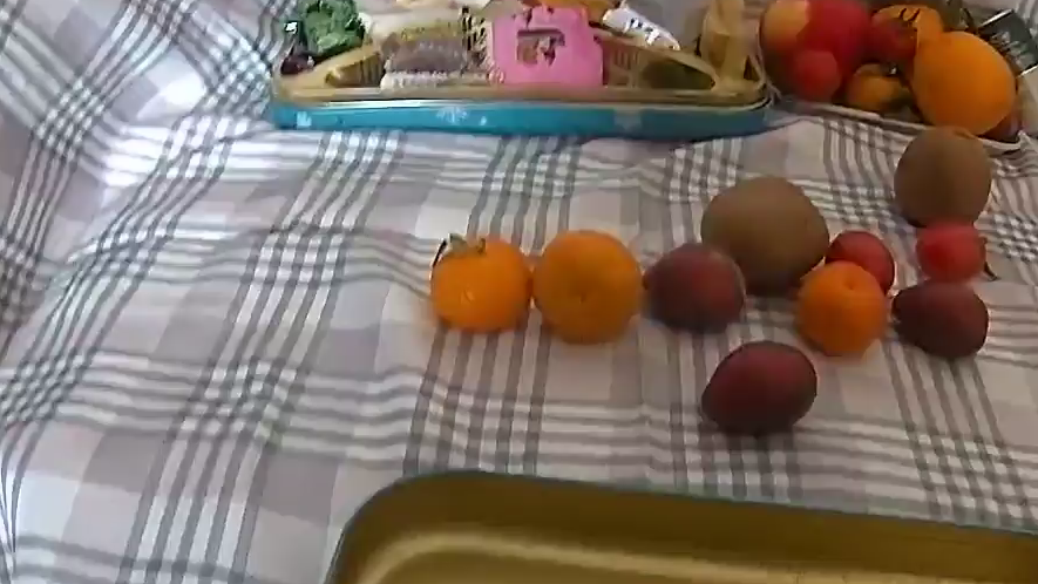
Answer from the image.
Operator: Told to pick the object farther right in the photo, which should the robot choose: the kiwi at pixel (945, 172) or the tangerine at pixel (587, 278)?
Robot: the kiwi
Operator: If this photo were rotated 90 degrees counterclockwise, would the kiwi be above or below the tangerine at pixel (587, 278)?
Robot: above
